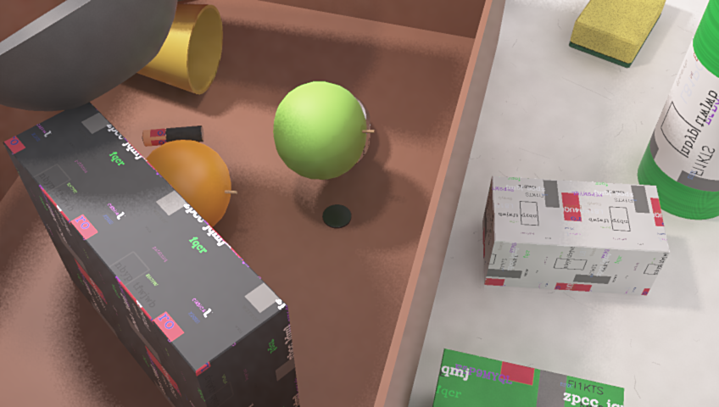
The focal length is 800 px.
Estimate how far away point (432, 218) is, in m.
0.43
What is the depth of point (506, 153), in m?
0.76
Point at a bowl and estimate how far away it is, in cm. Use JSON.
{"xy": [80, 52], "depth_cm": 48.9}
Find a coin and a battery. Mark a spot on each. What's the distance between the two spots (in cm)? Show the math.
Coin: at (337, 216), depth ≈ 70.4 cm
Battery: at (172, 135), depth ≈ 67.8 cm
Difference across the image ≈ 15.6 cm
Depth difference = 70.4 - 67.8 = 2.6 cm
Total distance = √(difference across the image² + depth difference²) = √(15.6² + 2.6²) = 15.8 cm
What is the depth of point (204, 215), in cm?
64.9
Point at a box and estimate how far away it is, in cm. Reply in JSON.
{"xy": [156, 267], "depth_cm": 47.1}
